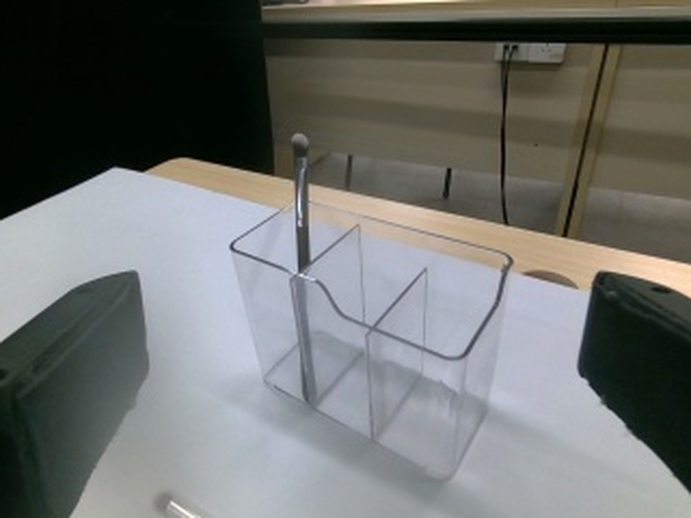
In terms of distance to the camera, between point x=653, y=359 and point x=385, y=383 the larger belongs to point x=385, y=383.
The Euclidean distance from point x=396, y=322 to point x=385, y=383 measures 3.0 cm.
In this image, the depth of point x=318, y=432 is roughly 26.2 cm.
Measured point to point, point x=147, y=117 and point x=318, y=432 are 101.4 cm apart.
